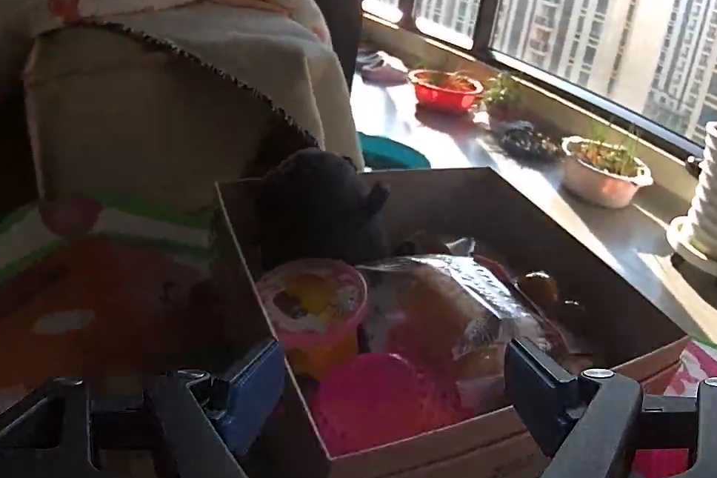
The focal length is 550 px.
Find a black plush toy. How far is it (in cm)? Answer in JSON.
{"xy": [315, 207], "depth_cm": 27.6}
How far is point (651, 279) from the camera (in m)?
1.454
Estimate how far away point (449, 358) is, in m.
0.220
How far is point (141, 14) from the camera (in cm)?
38.9
